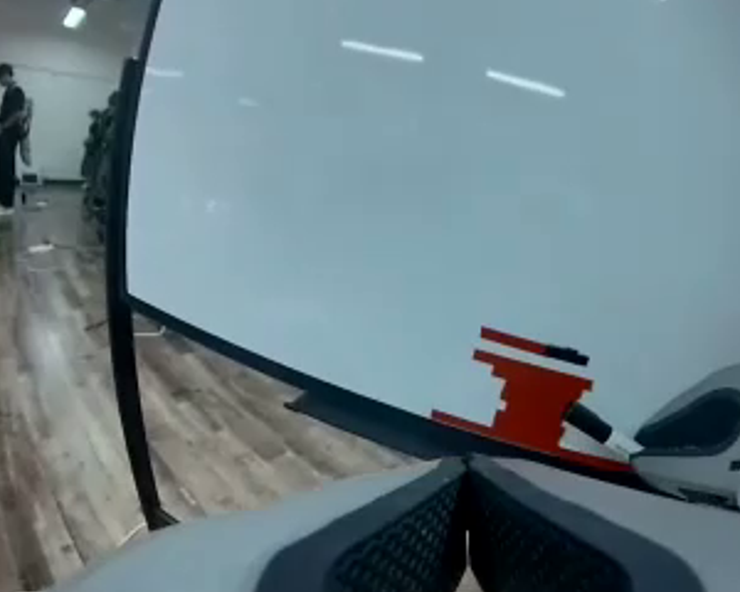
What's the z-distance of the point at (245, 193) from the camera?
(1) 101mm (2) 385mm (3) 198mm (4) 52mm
2
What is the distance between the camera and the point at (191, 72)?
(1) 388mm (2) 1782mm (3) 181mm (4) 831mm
1
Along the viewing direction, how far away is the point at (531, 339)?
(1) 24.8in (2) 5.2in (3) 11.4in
3
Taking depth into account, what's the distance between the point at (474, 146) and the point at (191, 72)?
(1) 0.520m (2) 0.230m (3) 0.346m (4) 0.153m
3
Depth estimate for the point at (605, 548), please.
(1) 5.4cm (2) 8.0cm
1
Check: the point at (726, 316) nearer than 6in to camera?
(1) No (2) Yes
1
